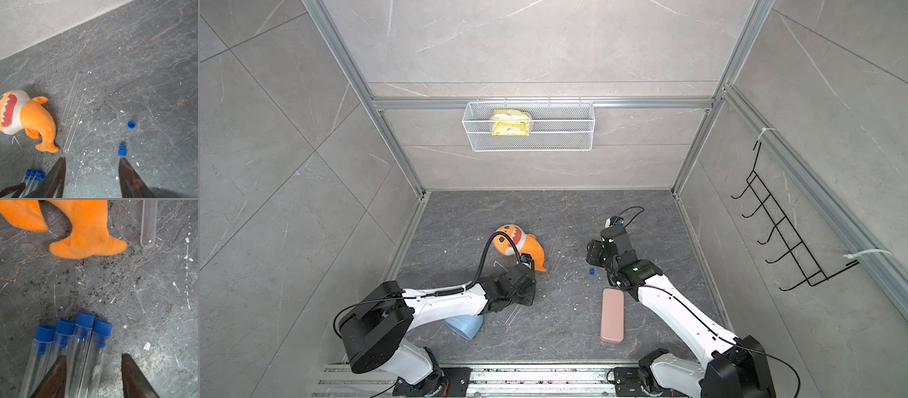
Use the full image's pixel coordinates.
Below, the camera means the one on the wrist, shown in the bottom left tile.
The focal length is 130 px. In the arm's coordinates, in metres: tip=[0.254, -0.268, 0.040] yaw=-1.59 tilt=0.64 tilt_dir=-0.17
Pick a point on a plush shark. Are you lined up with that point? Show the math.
Plush shark: at (81, 215)
Going straight down, the gripper lands at: (90, 351)
Error right in the image ~ -0.010 m
Error up in the image ~ 0.108 m
Image right, in the arm's axes = (cos(yaw), sin(yaw)) = (cos(-1.59), sin(-1.59)) = (-0.019, -1.000)
Image up, in the arm's axes = (-sin(yaw), cos(yaw)) = (1.000, -0.019)
Move = error right * image right + error up * image up = -0.010 * (-0.019, -1.000) + 0.108 * (1.000, -0.019) = (0.108, 0.008) m
New position = tip + move = (0.254, -0.268) + (0.108, 0.008) = (0.362, -0.260) m
Length of the move = sqrt(0.108**2 + 0.008**2) = 0.108 m
Lined up (within 0.02 m)? 0.108 >= 0.02, so no
